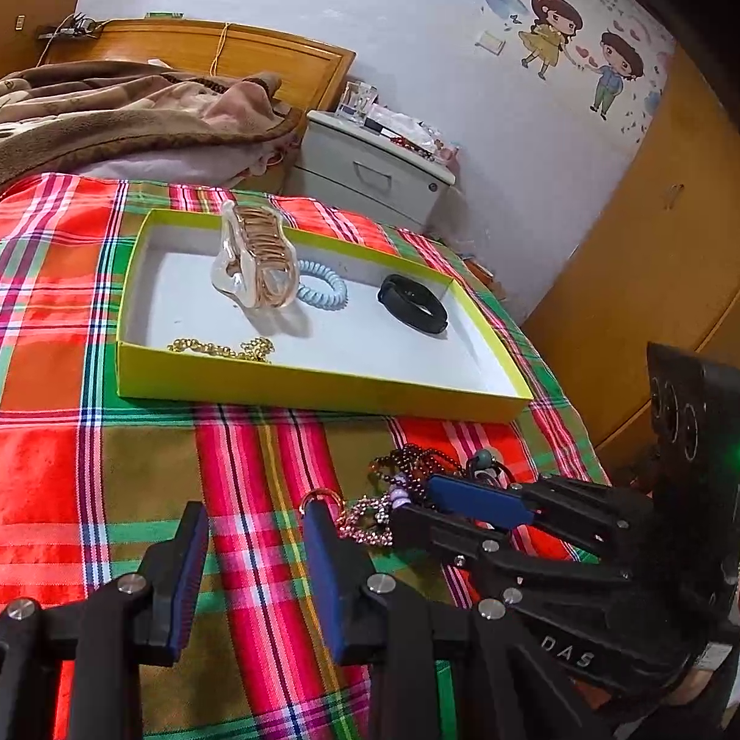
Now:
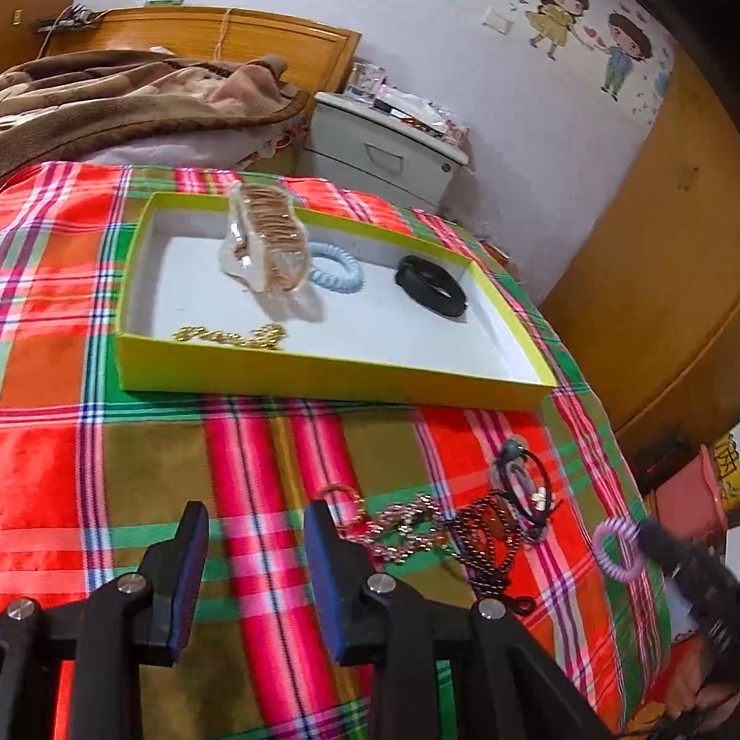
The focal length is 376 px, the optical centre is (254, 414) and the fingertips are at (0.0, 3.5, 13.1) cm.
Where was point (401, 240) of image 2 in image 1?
[385, 260]
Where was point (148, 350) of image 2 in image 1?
[147, 359]
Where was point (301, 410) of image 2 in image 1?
[287, 419]
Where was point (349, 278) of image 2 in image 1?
[334, 296]
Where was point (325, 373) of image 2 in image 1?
[311, 384]
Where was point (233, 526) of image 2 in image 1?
[222, 525]
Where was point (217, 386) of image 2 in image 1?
[209, 395]
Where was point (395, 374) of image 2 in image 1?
[377, 387]
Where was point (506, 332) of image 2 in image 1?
[486, 348]
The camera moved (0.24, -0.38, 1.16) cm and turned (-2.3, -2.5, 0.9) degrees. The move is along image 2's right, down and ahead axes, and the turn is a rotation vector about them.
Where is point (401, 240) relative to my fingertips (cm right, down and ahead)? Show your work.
Match in image 1: (385, 260)
Lens distortion: too large to triangulate
Depth: about 26.7 cm
Right of the camera: about 12.0 cm
Down from the camera: about -14.3 cm
Offset = (right, down, depth) - fingertips = (12.0, -14.3, 26.7) - (0.0, 3.5, 13.1) = (12.0, -17.8, 13.6) cm
Between the fingers? no
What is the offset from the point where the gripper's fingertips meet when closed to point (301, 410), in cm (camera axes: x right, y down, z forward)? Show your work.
Match in image 1: (287, 419)
Lens distortion: small
Corrected for the turn = (287, 419) rotated by (2.3, 2.5, -0.9) degrees = (304, 403)
Parallax in y = 403 - 410 = -7 px, too small to triangulate
Depth: about 17.7 cm
Right of the camera = (x - centre x) * depth / focal length = (301 - 254) * 17.7 / 376 = 2.2 cm
Down from the camera = (y - centre y) * depth / focal length = (410 - 414) * 17.7 / 376 = -0.2 cm
Offset = (right, down, depth) - fingertips = (2.2, -0.2, 17.7) - (0.0, 3.5, 13.1) = (2.2, -3.7, 4.6) cm
Between the fingers? no
